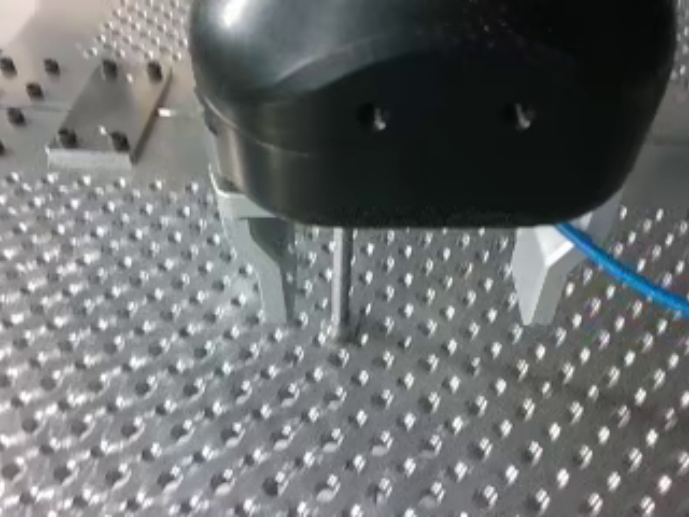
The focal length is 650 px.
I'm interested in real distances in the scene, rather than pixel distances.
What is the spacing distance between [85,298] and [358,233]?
0.14 metres

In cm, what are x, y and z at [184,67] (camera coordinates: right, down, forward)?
(-11.1, -13.1, 46.0)

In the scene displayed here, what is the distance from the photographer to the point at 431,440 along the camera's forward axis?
26.5 centimetres

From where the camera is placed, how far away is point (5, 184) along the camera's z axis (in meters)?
0.37

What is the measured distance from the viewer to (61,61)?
462 mm

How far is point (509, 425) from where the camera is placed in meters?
0.27

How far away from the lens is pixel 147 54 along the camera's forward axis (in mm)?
470

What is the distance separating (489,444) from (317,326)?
3.70 inches

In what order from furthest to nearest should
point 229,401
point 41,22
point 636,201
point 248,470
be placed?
1. point 41,22
2. point 636,201
3. point 229,401
4. point 248,470

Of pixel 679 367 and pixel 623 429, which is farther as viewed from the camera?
pixel 679 367

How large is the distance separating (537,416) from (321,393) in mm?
92

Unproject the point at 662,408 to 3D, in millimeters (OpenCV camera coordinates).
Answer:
(136, 64, 278)

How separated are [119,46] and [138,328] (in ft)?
0.86

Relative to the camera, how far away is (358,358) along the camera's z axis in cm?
29.2

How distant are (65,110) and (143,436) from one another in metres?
0.25

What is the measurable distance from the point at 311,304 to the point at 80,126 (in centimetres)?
19.5

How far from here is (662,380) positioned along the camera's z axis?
28.7 cm

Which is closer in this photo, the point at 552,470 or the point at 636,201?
the point at 552,470

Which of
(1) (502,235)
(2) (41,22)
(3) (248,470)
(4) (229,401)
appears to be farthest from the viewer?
(2) (41,22)

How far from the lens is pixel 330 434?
26.6 cm

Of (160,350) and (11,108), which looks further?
(11,108)

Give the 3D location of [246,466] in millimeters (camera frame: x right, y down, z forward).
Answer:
(-39, 82, 256)

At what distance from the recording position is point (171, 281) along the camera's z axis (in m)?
0.32
